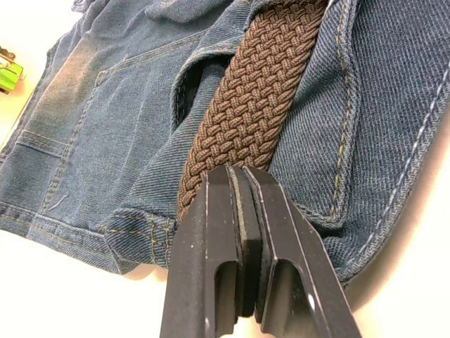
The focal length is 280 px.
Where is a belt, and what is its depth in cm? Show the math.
Location: (246, 105)
Edge pixels: (214, 95), (283, 123)
Apparent size = √((283 − 214)² + (123 − 95)²) = 74 px
Real size ≈ 2.6 cm
Depth = focal length × real size ÷ apparent size = 280 × 2.6 ÷ 74 = 9.8 cm
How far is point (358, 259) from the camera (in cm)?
8.2
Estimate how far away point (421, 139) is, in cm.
8.2
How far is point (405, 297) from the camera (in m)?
0.079
